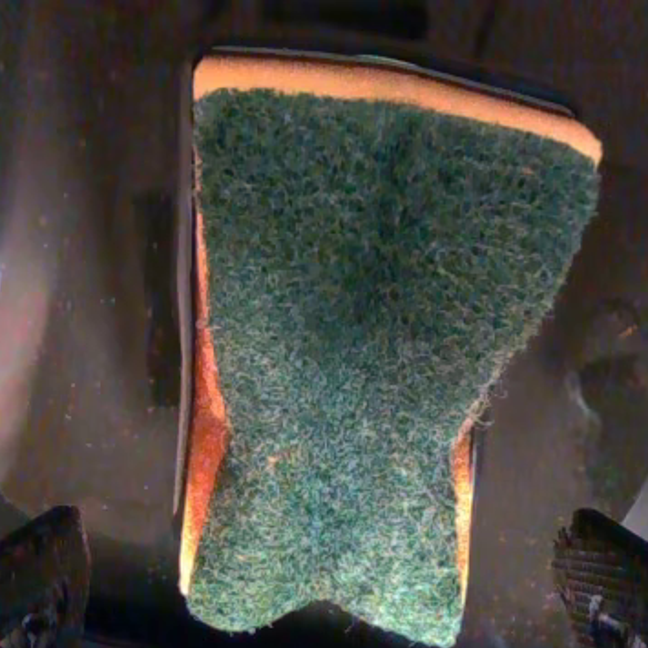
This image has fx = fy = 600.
The sponge within 0.1 m of the fingers' ends?
A. Yes
B. No
A
